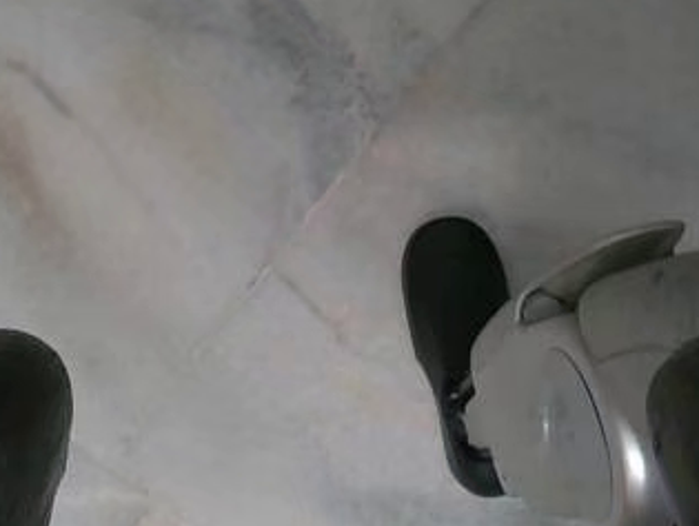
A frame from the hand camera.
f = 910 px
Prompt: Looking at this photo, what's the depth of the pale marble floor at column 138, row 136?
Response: Roughly 603 mm from the viewpoint.

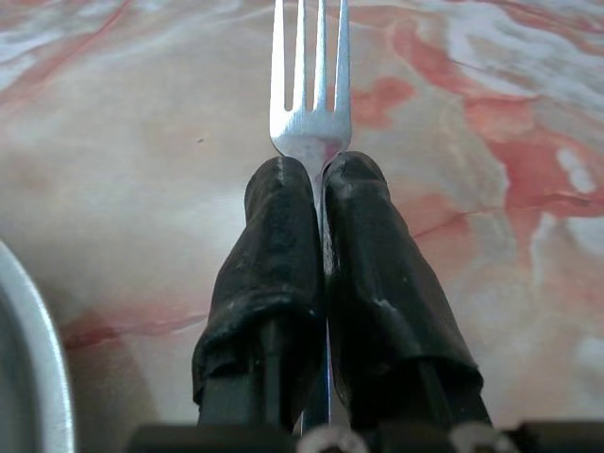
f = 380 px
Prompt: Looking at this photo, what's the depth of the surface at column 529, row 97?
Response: Roughly 196 mm from the viewpoint.

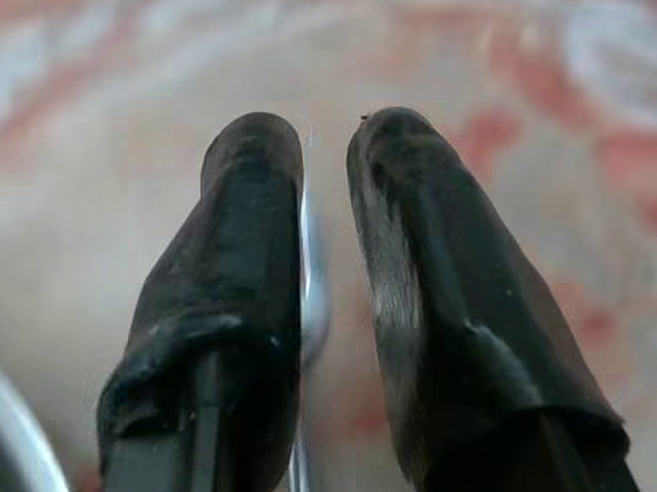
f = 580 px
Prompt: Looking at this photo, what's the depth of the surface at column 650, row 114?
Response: Roughly 218 mm from the viewpoint.

